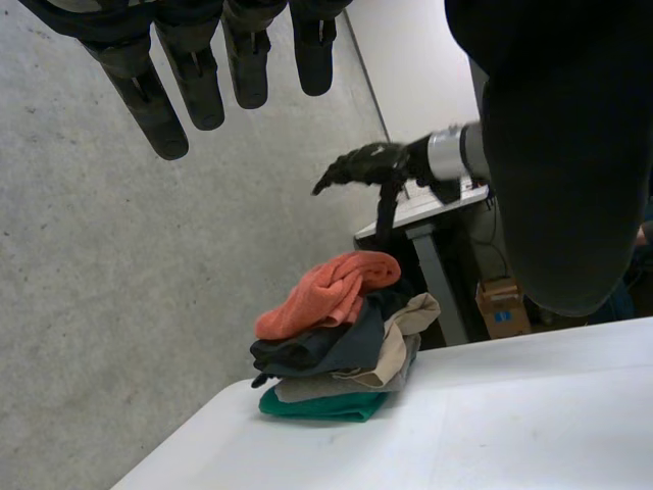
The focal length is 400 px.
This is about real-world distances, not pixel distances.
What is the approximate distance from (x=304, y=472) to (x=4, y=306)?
1.652 feet

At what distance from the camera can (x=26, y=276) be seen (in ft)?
2.065

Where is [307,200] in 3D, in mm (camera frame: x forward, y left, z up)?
(1516, 75, 181)

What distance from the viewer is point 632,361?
0.489 m

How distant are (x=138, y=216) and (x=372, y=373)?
0.598 metres

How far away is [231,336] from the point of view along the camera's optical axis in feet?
3.240

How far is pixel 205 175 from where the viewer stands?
1058 millimetres

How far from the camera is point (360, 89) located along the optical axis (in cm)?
248.7

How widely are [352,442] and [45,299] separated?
21.04 inches

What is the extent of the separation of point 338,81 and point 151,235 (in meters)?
1.635

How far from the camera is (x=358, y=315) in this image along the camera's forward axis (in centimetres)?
59.2

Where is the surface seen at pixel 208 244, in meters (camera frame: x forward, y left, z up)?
(1.003, 0.298, 0.010)

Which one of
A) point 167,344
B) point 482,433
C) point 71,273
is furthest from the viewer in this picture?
point 167,344

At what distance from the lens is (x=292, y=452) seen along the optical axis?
1.829ft

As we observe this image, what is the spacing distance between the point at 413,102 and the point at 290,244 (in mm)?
1561

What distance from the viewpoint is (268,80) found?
4.917ft

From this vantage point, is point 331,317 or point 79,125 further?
point 79,125

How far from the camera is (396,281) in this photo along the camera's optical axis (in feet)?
2.189

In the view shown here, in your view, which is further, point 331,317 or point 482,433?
point 331,317

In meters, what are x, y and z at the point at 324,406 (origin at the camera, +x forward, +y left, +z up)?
(0.601, 0.004, -0.238)

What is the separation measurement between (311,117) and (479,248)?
126.4 cm

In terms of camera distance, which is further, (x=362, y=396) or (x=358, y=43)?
(x=358, y=43)

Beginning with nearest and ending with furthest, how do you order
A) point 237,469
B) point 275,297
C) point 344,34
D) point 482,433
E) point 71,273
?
point 482,433
point 237,469
point 71,273
point 275,297
point 344,34
